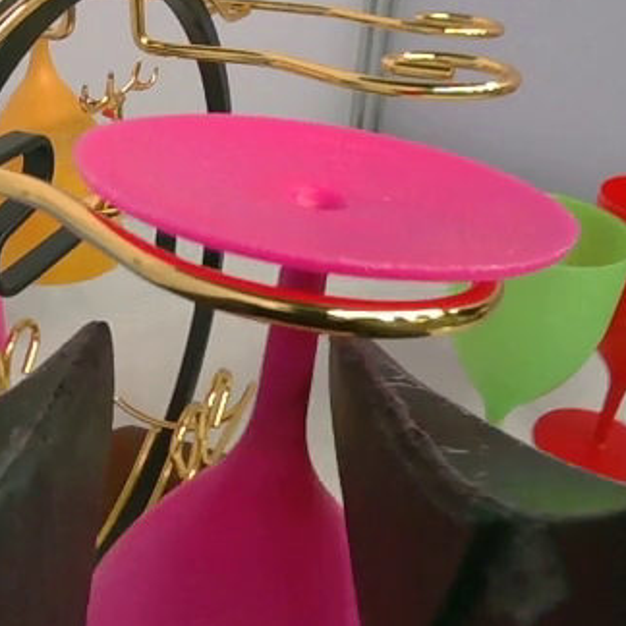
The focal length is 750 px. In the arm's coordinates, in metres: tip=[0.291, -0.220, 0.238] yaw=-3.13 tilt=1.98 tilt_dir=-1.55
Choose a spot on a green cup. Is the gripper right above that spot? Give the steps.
Green cup: pixel (545, 327)
Going straight down, the gripper lands at: (220, 344)
Gap right in the picture: about 0.150 m
Gap up in the picture: about 0.165 m
Picture right, in the arm's axes = (cos(yaw), sin(yaw)) = (cos(-3.13), sin(-3.13)) = (-1.000, -0.012)
Picture up, in the arm's axes = (-sin(yaw), cos(yaw)) = (0.012, -1.000)
Move = gap right * picture right + gap up * picture up = 0.150 * (-1.000, -0.012) + 0.165 * (0.012, -1.000) = (-0.148, -0.167) m
Goal = tip + move = (0.291, -0.220) + (-0.148, -0.167) = (0.143, -0.387) m
Distance to move = sqrt((-0.148)^2 + (-0.167)^2) = 0.223 m
Lined up (within 0.02 m)? 0.223 >= 0.02, so no
